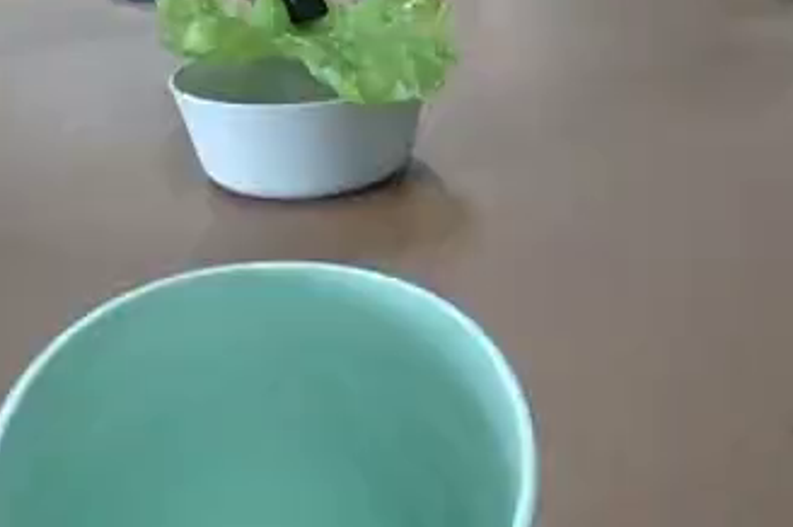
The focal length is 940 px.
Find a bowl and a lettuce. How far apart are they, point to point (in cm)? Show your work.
Bowl: at (271, 136), depth ≈ 38.1 cm
Lettuce: at (383, 47), depth ≈ 37.7 cm
Gap across the image ≈ 5.7 cm
Depth gap = 38.1 - 37.7 = 0.4 cm
Straight-line distance = sqrt(gap across the image^2 + depth gap^2) = sqrt(5.7^2 + 0.4^2) = 5.7 cm
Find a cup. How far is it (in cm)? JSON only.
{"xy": [255, 489], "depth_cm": 16.0}
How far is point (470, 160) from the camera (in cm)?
43.9
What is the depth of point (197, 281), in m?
0.140
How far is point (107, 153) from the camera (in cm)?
48.2
